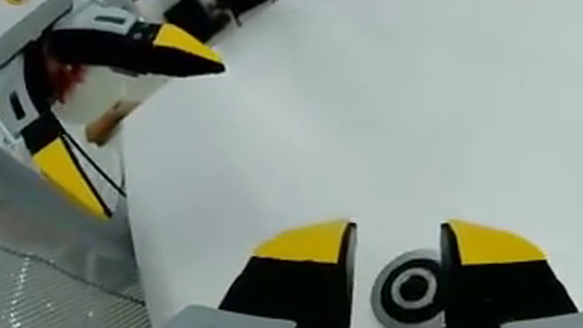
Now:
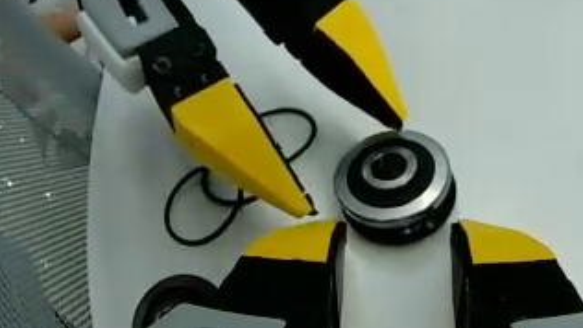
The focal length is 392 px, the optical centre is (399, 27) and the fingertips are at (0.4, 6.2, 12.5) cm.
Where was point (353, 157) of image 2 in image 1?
[384, 279]
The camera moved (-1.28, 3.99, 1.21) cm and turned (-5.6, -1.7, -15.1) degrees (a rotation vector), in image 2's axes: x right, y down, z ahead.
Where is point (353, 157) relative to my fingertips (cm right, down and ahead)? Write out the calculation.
Same point in image 1: (384, 279)
Lens distortion: too large to triangulate
Depth ≈ 13.7 cm
Right of the camera ≈ -1.7 cm
Down from the camera ≈ 4.7 cm
Offset = (right, down, depth) − fingertips = (-1.7, 4.7, 13.7) − (0.4, 6.2, 12.5) = (-2.1, -1.5, 1.2) cm
Would closing now pinch that exact spot? maybe
